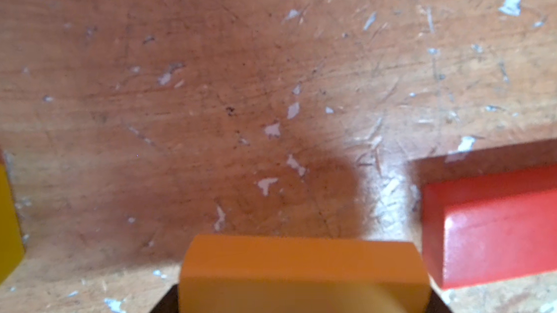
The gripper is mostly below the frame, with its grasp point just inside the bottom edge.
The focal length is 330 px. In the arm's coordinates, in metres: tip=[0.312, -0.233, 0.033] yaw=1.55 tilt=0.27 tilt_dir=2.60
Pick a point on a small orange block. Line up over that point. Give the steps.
Small orange block: pixel (300, 301)
Spot straight below the gripper: (300, 299)
Gap right in the image: about -0.001 m
Gap up in the image: about 0.012 m
Image right, in the arm's axes = (cos(yaw), sin(yaw)) = (cos(1.55), sin(1.55)) = (0.021, 1.000)
Image up, in the arm's axes = (-sin(yaw), cos(yaw)) = (-1.000, 0.021)
Move = gap right * image right + gap up * image up = -0.001 * (0.021, 1.000) + 0.012 * (-1.000, 0.021) = (-0.012, -0.001) m
New position = tip + move = (0.312, -0.233) + (-0.012, -0.001) = (0.300, -0.234) m
Length of the move = sqrt((-0.012)^2 + (-0.001)^2) = 0.012 m
Lined up already (within 0.02 m)? 0.012 < 0.02, so yes
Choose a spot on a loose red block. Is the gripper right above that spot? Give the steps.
Loose red block: pixel (522, 222)
Spot straight below the gripper: (300, 299)
Gap right in the image: about 0.069 m
Gap up in the image: about 0.017 m
Image right, in the arm's axes = (cos(yaw), sin(yaw)) = (cos(1.55), sin(1.55)) = (0.021, 1.000)
Image up, in the arm's axes = (-sin(yaw), cos(yaw)) = (-1.000, 0.021)
Move = gap right * image right + gap up * image up = 0.069 * (0.021, 1.000) + 0.017 * (-1.000, 0.021) = (-0.016, 0.069) m
New position = tip + move = (0.312, -0.233) + (-0.016, 0.069) = (0.296, -0.164) m
Length of the move = sqrt((-0.016)^2 + 0.069^2) = 0.071 m
Lined up (within 0.02 m)? 0.071 >= 0.02, so no
